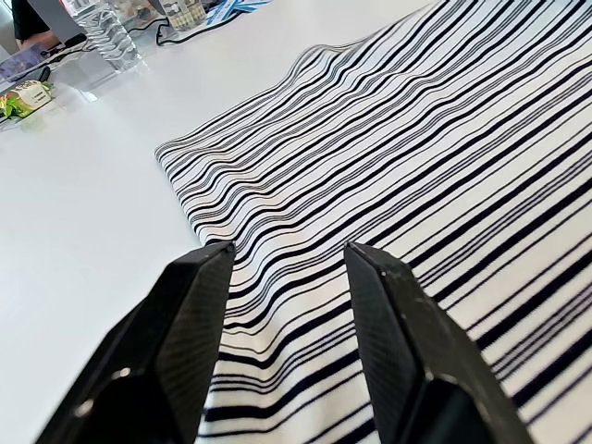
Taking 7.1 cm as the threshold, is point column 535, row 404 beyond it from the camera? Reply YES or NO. YES.
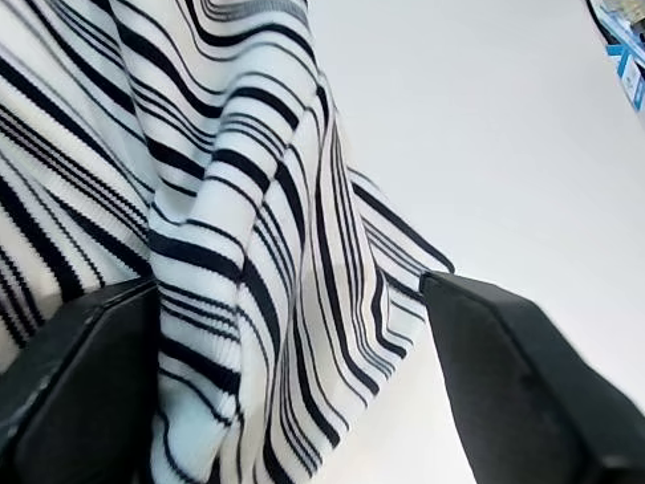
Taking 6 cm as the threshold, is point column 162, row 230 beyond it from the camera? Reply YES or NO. YES.
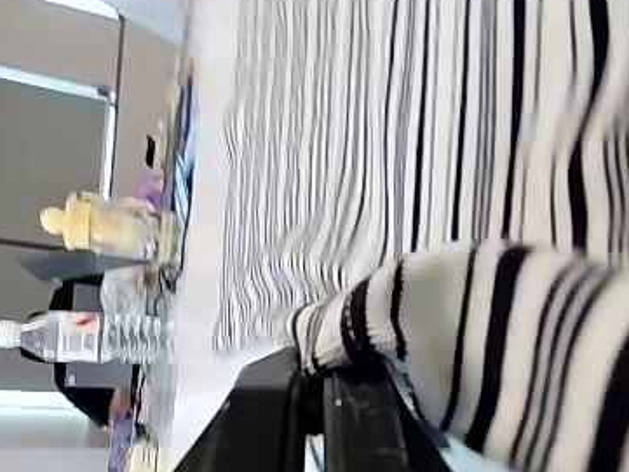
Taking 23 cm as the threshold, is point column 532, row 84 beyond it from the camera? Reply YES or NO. NO.
